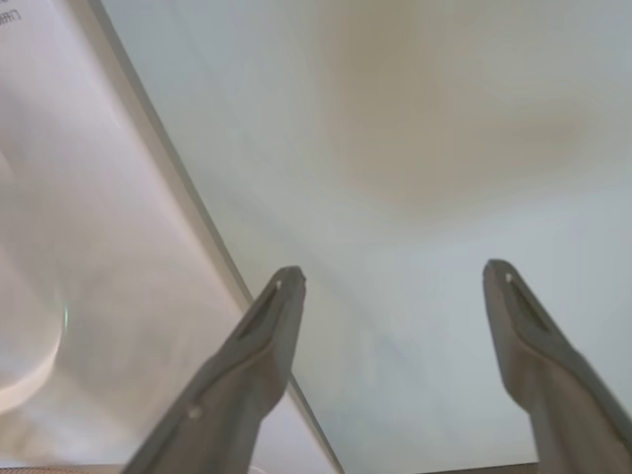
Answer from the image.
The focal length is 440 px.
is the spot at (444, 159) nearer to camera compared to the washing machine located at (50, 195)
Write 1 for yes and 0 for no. 1
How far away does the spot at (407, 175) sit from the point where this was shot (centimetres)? About 19.8 centimetres.
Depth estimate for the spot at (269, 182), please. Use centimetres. Its depth is about 20.9 centimetres.
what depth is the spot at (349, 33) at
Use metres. That's 0.162 metres.
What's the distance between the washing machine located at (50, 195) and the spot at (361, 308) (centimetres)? 16.6 centimetres
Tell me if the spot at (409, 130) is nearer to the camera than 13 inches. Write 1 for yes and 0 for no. 1
